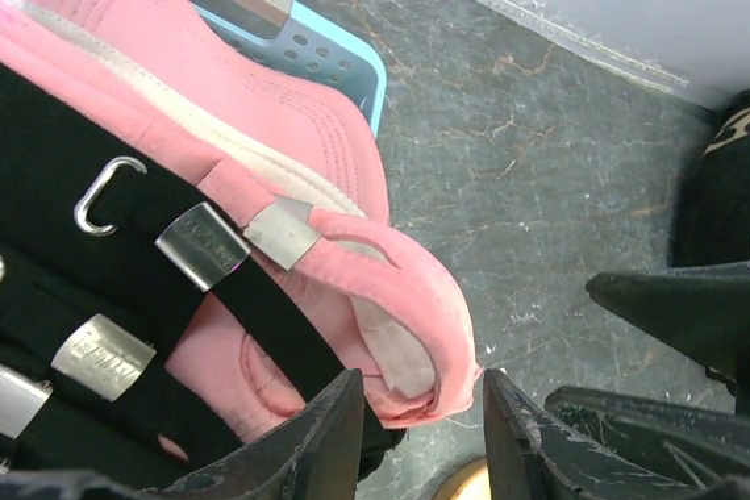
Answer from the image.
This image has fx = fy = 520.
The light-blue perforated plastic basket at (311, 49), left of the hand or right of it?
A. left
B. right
A

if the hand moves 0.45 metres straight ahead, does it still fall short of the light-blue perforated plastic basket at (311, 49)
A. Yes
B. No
B

